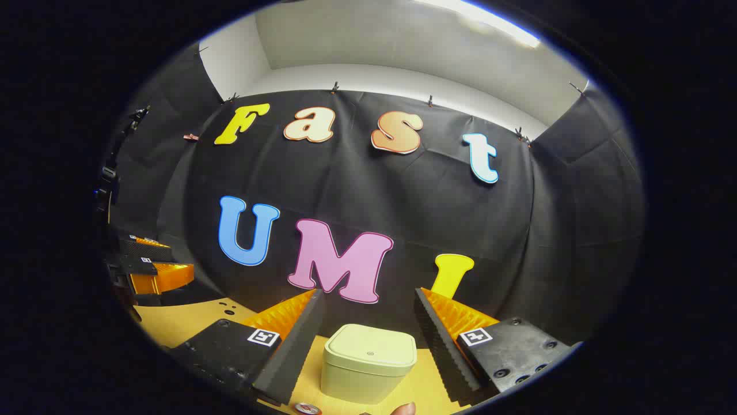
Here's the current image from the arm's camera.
If you stretched a string from the spot at (471, 200) straight to the spot at (235, 214), how long would it be, in cm?
95.2 cm

Which would the camera see as farther away: the spot at (471, 200) or the spot at (401, 349)?
the spot at (471, 200)

How far away from the viewer does the spot at (255, 111) sit, in cm?
68.2 cm

Estimate the distance that separates the spot at (253, 119) and the spot at (362, 293). I need it in cm.
103.7 cm

